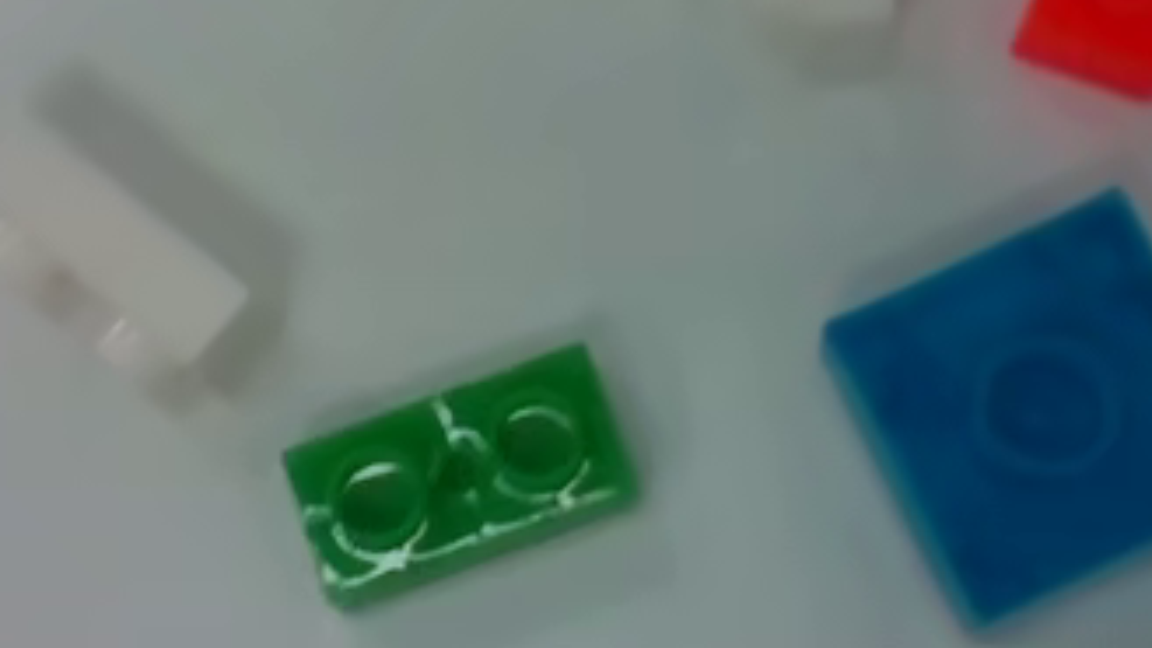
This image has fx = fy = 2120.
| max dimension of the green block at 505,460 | 0.03 m |
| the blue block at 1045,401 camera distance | 0.20 m |
